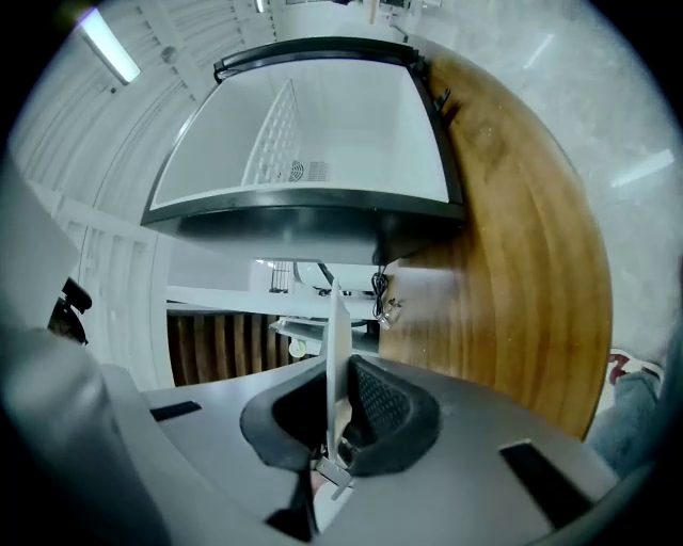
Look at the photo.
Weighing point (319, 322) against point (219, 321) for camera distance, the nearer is point (319, 322).
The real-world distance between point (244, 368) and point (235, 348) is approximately 37 centimeters.
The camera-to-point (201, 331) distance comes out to 176 centimeters.
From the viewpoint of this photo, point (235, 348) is 223 centimeters away.
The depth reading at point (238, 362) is 221 centimeters.
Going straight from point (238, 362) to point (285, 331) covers 199 centimeters.
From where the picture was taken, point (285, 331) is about 111 centimeters away.
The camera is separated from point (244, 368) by 221 centimeters.
